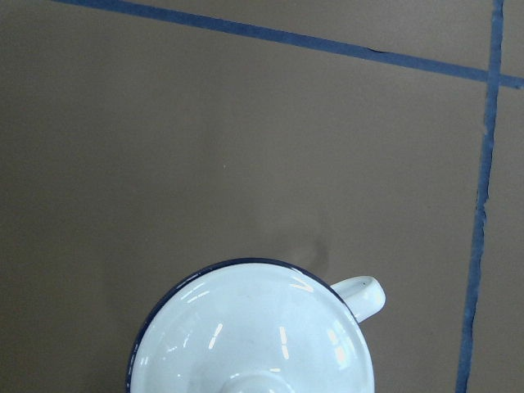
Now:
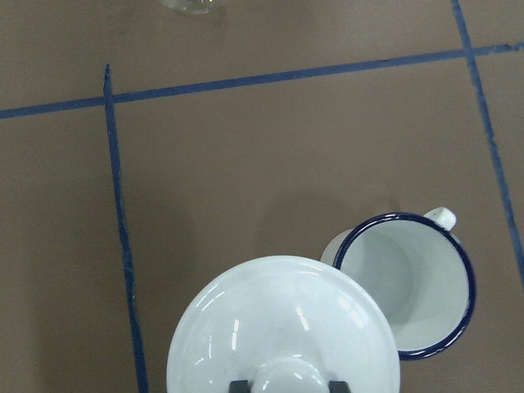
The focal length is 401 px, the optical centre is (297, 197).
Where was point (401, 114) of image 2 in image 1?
[283, 133]
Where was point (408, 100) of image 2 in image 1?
[298, 120]
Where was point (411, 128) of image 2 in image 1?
[287, 155]
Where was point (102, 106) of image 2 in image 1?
out of view
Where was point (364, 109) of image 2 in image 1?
[241, 111]
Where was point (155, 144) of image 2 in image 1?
out of view
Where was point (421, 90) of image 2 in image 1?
[320, 115]
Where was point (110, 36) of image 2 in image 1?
out of view
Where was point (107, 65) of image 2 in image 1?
out of view
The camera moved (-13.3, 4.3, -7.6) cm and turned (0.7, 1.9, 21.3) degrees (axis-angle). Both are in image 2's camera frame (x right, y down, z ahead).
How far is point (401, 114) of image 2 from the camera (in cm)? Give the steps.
Same point in image 1: (283, 133)
Lens distortion: small
Without the rotation = (283, 133) rotated by (-0.7, -1.9, -21.3) degrees = (249, 150)
Disparity in x = 249 - 401 = -152 px
Pixels from centre = 249 - 297 = -48 px
Depth = (focal length · move right - pixels from centre · move ahead) / disparity = (401 · (-13.3) - (-48) · (-7.6)) / (-152) = (-5333.3 - 364.8) / (-152) = -5698.1 / (-152) = 37.5 cm
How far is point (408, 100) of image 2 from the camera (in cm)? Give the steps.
Same point in image 1: (298, 120)
Lens distortion: small
Without the rotation = (298, 120) rotated by (-0.7, -1.9, -21.3) degrees = (258, 132)
Disparity in x = 258 - 408 = -150 px
Pixels from centre = 258 - 297 = -39 px
Depth = (focal length · move right - pixels from centre · move ahead) / disparity = (401 · (-13.3) - (-39) · (-7.6)) / (-150) = (-5333.3 - 296.4) / (-150) = -5629.7 / (-150) = 37.5 cm
